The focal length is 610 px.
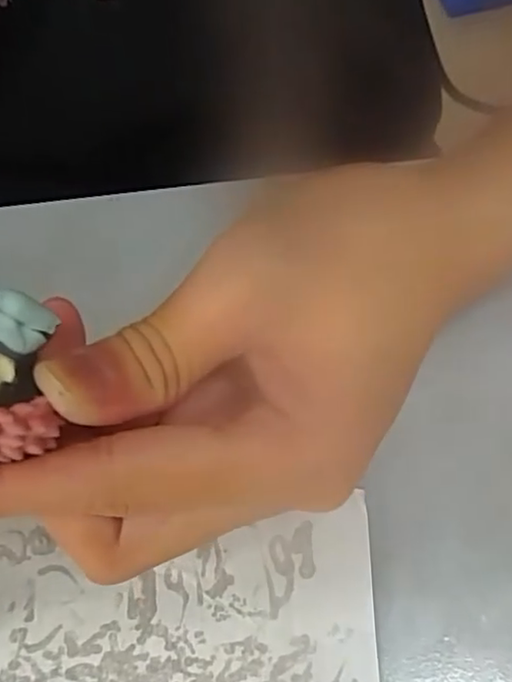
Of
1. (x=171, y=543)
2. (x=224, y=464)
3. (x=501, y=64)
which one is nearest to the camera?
(x=224, y=464)

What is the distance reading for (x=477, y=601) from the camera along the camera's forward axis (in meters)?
0.168

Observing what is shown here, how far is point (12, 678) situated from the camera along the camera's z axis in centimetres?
16.2

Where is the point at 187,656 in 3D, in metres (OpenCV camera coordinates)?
(-0.020, 0.091, 0.164)

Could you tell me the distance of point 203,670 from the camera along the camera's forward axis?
161 millimetres

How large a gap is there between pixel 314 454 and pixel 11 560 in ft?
0.375

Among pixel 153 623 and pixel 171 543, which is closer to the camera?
pixel 171 543

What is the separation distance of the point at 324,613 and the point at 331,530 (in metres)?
0.024

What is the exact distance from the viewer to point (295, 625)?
0.166 m

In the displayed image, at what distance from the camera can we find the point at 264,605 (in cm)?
16.9

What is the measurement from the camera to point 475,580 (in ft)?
0.559

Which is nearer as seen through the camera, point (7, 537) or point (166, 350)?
point (166, 350)

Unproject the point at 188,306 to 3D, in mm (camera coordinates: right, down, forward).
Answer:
(-13, -6, 124)

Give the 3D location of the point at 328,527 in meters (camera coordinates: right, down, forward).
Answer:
(0.022, 0.057, 0.177)

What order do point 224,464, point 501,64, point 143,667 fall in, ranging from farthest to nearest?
point 501,64 > point 143,667 > point 224,464

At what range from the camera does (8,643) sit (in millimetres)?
166

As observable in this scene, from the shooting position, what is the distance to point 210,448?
11.3 centimetres

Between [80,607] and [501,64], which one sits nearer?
[80,607]

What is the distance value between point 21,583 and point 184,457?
0.099 meters

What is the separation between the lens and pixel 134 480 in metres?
0.109

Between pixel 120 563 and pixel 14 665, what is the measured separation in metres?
0.068

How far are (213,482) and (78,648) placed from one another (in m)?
0.094

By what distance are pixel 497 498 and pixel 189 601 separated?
0.101m
